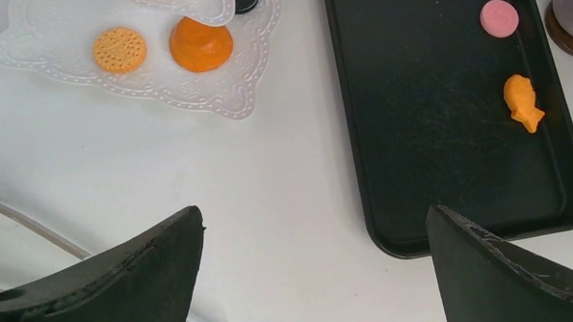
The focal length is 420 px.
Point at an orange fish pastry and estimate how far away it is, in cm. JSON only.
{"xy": [520, 95], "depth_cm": 44.1}
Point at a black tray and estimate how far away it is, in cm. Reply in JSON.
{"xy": [444, 151], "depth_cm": 43.3}
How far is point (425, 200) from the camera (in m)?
0.418
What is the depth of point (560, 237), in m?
0.428
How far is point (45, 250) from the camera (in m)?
0.360
